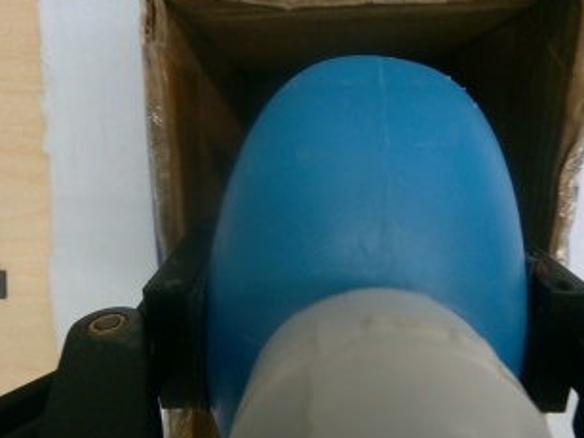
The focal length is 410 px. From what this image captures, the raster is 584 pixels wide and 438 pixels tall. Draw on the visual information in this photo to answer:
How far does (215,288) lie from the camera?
0.243 ft

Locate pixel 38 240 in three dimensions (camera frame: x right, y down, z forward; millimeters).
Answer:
(-177, 15, 294)

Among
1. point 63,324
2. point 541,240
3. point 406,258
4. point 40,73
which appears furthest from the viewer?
point 63,324

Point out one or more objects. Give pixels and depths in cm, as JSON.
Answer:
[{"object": "blue bottle", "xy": [369, 218], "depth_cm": 6.5}]

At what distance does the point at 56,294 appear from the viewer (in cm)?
29.7

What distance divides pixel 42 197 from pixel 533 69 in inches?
11.70

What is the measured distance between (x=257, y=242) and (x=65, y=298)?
10.94 inches

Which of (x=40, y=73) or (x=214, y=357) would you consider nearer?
(x=214, y=357)

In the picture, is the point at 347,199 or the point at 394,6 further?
the point at 394,6

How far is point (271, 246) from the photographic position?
68 millimetres

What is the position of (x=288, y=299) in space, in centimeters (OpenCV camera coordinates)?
(-0.1, 1.3, 6.7)

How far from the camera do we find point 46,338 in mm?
308

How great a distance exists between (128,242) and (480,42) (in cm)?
24.0

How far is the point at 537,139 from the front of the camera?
10.5cm

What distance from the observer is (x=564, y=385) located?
73mm

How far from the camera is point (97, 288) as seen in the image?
288mm

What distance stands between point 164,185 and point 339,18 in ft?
0.20

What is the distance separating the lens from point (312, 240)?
66mm
